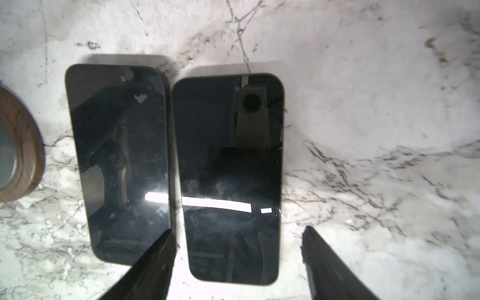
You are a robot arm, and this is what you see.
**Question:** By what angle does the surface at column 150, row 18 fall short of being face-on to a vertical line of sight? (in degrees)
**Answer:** 0 degrees

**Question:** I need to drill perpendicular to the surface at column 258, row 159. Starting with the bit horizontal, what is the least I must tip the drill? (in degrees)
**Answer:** 88 degrees

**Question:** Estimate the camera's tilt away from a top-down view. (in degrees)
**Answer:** 14 degrees

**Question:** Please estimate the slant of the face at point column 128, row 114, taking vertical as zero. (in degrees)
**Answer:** 87 degrees

